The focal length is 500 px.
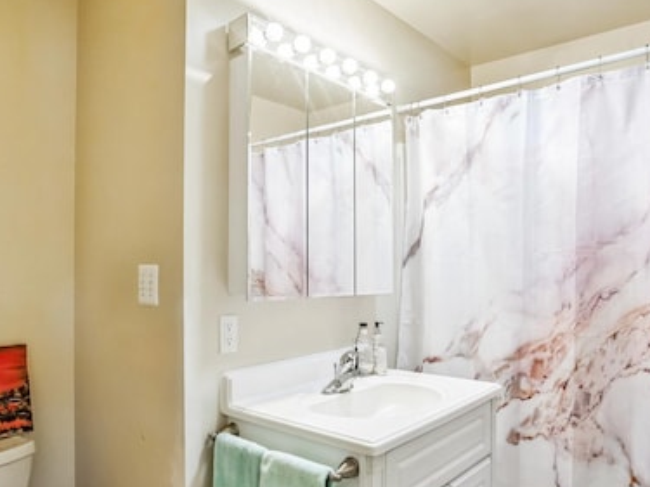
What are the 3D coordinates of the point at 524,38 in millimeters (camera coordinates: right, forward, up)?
(962, 2503, 986)

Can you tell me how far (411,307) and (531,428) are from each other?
0.67 meters

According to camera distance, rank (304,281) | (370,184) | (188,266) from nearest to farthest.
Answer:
(188,266) → (304,281) → (370,184)

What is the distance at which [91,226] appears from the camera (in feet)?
6.00

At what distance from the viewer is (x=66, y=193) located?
190cm

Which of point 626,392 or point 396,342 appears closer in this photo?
point 626,392

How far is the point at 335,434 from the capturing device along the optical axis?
49.6 inches

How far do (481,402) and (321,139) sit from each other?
106 centimetres

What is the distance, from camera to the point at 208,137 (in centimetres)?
153

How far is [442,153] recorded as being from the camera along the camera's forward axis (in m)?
2.19

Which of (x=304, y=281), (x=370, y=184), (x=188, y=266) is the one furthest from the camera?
(x=370, y=184)

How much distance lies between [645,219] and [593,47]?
115 cm

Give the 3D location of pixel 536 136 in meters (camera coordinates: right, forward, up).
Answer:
(0.81, 1.97, 0.41)

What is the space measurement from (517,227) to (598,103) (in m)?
0.51

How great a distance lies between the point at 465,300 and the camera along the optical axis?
210cm

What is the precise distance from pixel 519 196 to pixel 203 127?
1235mm

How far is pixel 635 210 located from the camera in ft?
5.73

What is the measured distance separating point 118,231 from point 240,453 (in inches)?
33.3

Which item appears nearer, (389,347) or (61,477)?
(61,477)

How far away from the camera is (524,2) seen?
218 centimetres

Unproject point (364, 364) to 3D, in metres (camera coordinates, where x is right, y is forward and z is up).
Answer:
(0.15, 1.92, -0.47)

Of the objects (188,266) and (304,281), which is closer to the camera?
(188,266)

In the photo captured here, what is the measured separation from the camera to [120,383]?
1658 millimetres
